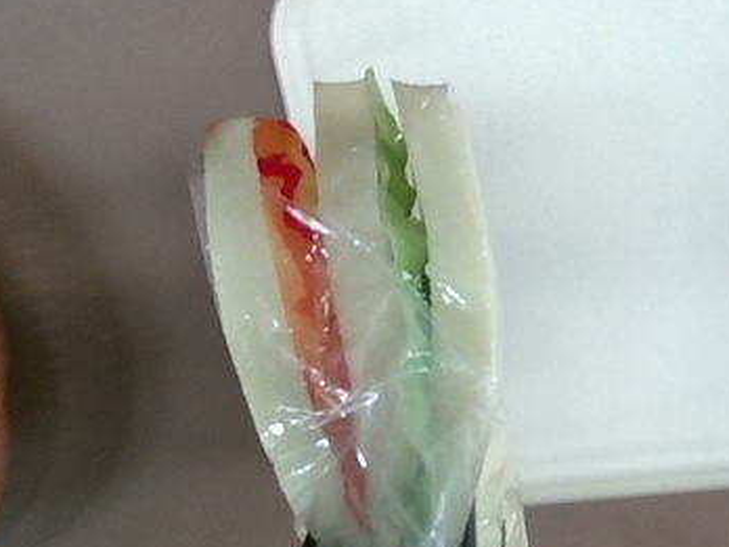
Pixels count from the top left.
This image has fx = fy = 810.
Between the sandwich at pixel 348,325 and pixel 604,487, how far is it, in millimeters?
Roughly 300 mm in a straight line.
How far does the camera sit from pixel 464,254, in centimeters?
Close to 15.5 cm.
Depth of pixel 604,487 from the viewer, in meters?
0.401 m.
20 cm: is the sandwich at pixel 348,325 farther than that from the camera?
no
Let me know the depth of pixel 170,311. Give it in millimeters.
Somewhere near 410 mm.
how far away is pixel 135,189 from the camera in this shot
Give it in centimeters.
It's roughly 39.0 cm from the lens.
